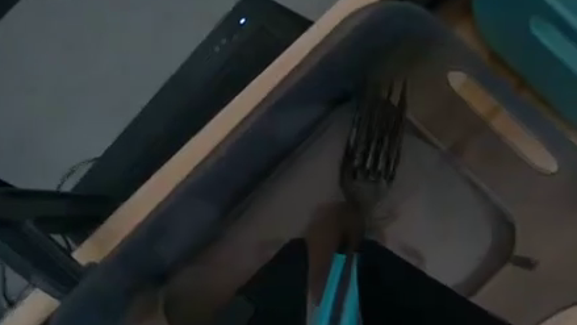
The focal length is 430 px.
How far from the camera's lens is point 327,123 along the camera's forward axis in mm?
233

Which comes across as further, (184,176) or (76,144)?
(76,144)

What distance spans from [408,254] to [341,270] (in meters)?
0.04

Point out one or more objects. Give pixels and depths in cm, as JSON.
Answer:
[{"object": "blue-handled fork", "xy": [373, 161], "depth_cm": 22.5}]

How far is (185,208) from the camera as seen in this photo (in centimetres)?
20.8

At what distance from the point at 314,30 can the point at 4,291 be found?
1230 millimetres

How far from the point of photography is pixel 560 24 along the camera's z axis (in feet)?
0.52

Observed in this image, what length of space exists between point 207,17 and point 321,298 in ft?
3.53

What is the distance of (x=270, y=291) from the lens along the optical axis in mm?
74

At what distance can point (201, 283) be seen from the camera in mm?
230

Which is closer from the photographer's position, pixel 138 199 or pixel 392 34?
pixel 392 34

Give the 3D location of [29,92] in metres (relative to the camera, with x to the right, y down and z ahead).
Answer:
(-0.710, -0.190, 1.196)

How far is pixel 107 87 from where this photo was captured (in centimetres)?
117.1

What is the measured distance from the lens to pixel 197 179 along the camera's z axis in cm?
19.4

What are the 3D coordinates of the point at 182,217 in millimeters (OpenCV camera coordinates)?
(-52, 28, 211)

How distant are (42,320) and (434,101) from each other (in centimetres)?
23.7

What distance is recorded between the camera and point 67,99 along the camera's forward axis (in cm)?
117.9
